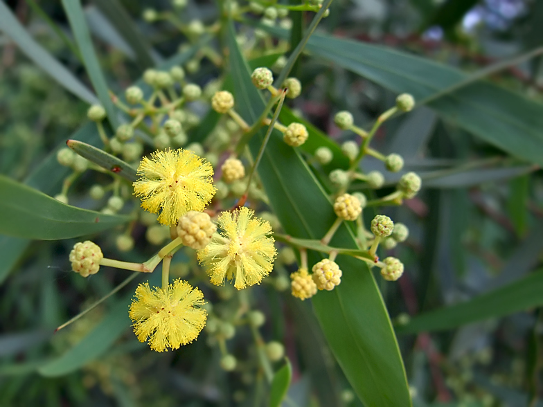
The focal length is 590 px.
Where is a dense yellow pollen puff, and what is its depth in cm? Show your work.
Position in the image: (239, 250)
Edges: (222, 284), (253, 212)
Size in pixels = √((253 − 222)² + (284 − 212)²) = 78 px
Actual size ≈ 1.0 cm
Depth = focal length × actual size ÷ size in pixels = 590 × 1.0 ÷ 78 = 7.6 cm
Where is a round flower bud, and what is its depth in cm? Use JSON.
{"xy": [196, 229], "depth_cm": 6.8}
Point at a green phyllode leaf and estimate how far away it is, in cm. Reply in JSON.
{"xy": [280, 384], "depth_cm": 9.2}
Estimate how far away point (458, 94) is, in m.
0.12
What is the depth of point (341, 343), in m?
0.09
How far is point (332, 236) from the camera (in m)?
0.09
